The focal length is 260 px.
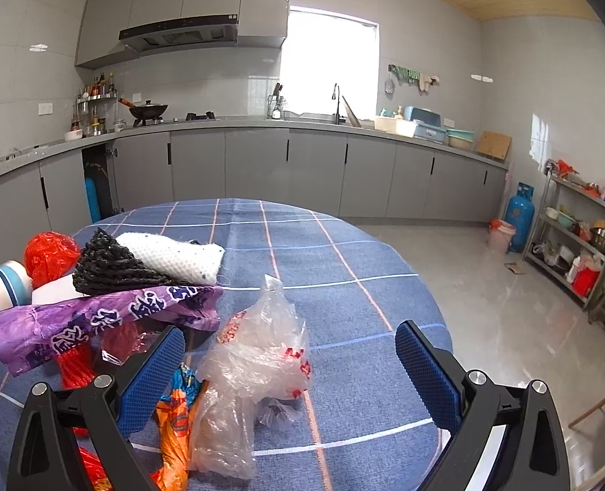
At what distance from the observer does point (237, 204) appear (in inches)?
20.28

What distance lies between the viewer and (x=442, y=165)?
205.0 cm

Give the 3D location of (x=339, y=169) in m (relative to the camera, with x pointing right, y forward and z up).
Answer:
(0.280, 1.877, 0.566)

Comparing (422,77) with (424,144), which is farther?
(422,77)

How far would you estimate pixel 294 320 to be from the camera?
167 mm

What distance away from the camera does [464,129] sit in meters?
2.495

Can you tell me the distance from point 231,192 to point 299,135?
62.3cm

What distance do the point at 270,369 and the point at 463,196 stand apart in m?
2.754

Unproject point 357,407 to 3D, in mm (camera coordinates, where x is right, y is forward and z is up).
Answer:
(39, 152, -110)

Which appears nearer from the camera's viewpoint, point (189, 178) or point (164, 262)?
point (164, 262)

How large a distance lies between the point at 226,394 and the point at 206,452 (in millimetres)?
34

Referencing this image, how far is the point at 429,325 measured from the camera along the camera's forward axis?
0.229m

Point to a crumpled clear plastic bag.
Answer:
[257,355]

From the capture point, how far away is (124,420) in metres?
0.051

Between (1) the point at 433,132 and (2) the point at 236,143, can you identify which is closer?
(2) the point at 236,143

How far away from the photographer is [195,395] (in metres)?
0.132

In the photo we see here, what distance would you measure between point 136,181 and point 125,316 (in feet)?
6.062

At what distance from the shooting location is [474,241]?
2.162m
